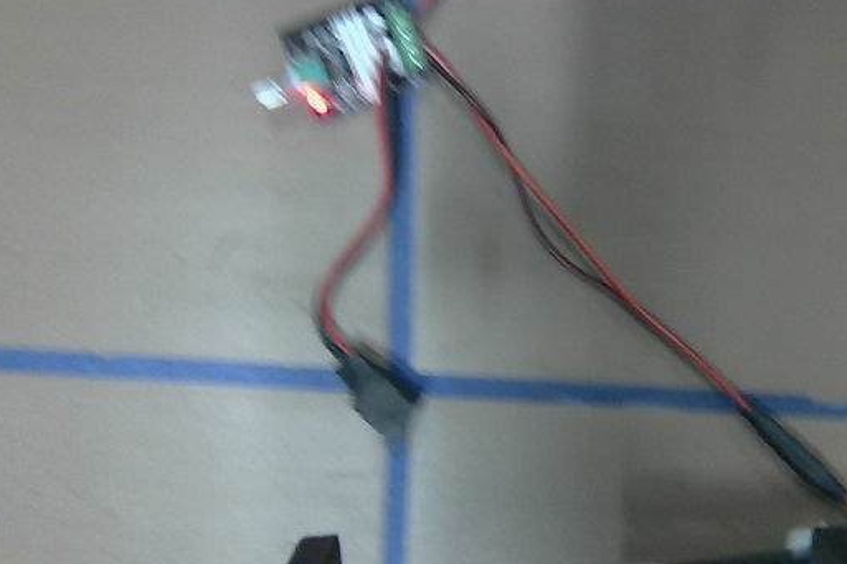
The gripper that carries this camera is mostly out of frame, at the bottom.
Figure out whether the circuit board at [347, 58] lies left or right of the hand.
left

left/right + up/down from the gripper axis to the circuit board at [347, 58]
left by 76 mm, then up by 125 mm

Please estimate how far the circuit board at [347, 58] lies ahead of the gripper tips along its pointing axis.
147 mm

